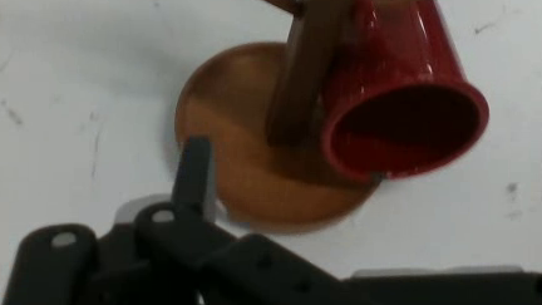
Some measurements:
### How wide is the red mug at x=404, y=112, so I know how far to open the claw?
About 9.5cm.

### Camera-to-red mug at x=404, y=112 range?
About 50.7cm.

